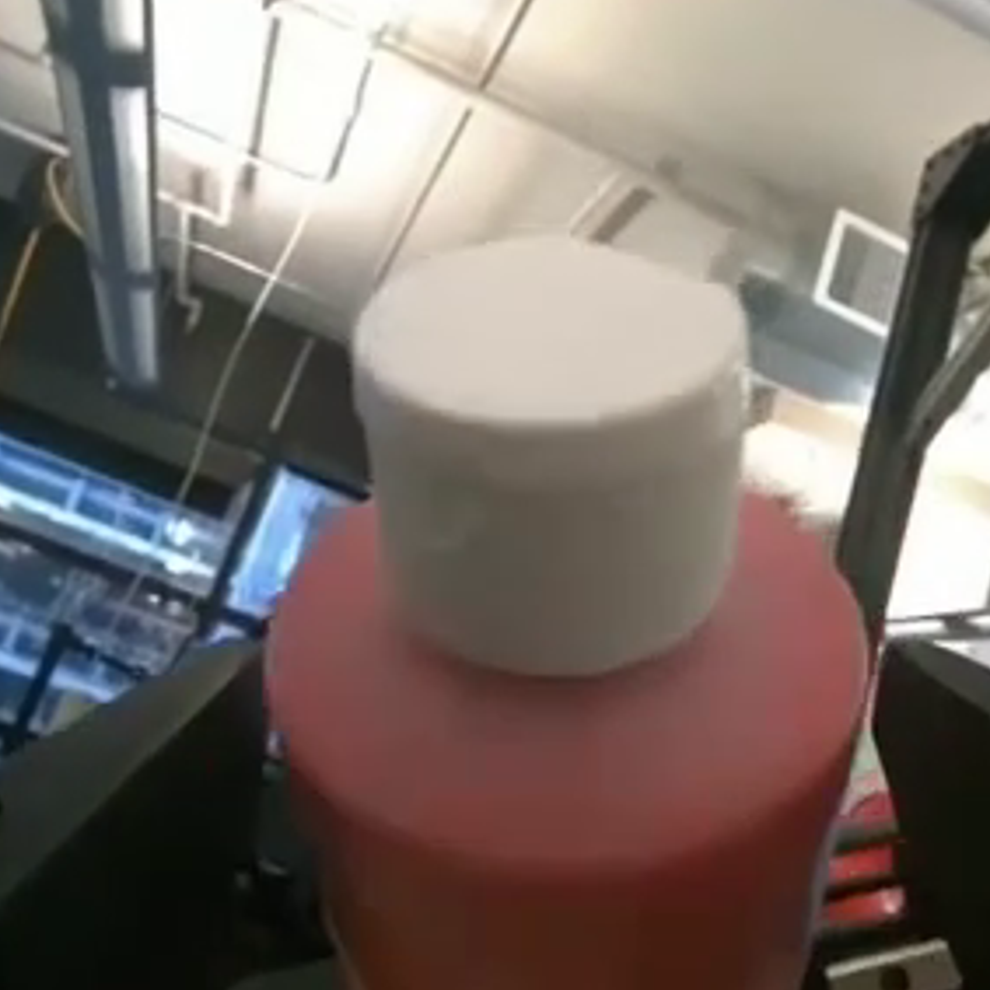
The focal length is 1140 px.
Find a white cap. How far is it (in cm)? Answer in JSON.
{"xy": [550, 355], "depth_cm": 7.9}
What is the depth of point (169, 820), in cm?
7.9
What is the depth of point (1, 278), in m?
4.58
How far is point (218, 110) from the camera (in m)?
3.56
